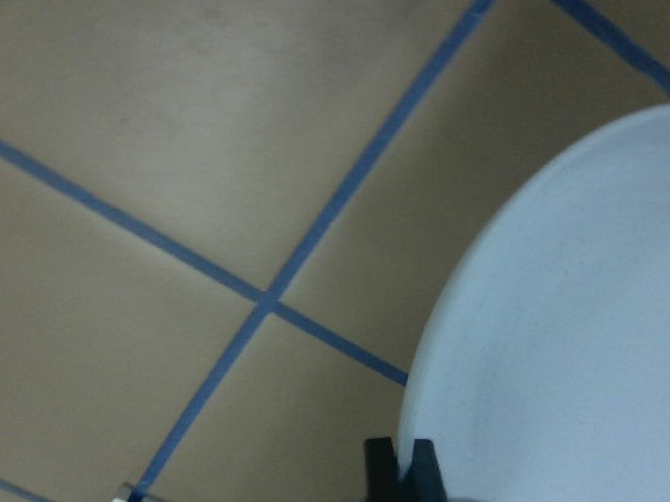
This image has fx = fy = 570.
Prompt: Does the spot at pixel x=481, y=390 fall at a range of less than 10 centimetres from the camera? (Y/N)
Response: N.

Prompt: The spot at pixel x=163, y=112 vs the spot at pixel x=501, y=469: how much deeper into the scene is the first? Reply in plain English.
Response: The depth gap between the spot at pixel x=501, y=469 and the farther spot at pixel x=163, y=112 is 13.5 centimetres.

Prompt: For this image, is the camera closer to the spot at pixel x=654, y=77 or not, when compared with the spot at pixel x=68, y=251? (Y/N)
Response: Y.

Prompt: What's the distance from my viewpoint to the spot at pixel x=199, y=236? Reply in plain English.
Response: From the lens, the spot at pixel x=199, y=236 is about 36.0 centimetres away.

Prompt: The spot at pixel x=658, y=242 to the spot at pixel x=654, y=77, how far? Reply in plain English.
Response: The straight-line distance between the spot at pixel x=658, y=242 and the spot at pixel x=654, y=77 is 17.0 centimetres.

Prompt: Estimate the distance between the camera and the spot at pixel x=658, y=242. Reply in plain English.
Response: The camera depth at the spot at pixel x=658, y=242 is 19.4 centimetres.

